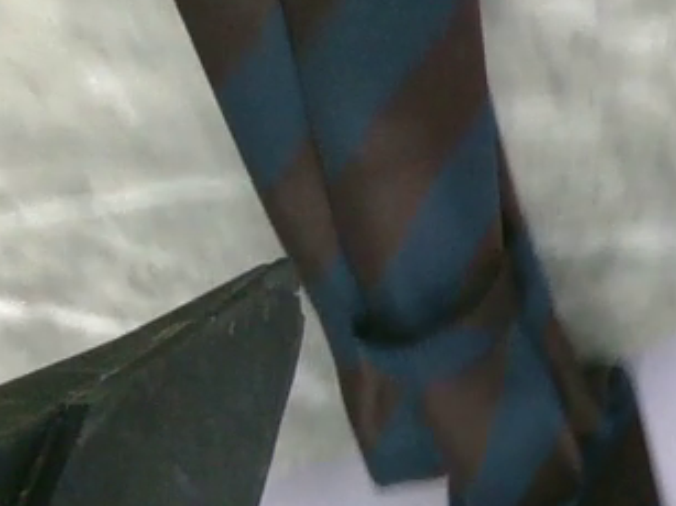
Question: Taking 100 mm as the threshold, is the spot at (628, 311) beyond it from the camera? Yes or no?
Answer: Yes

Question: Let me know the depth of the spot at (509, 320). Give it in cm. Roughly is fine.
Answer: About 24 cm

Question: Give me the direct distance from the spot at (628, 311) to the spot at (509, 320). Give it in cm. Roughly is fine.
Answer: About 5 cm

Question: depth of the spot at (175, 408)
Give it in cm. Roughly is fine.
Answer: About 12 cm

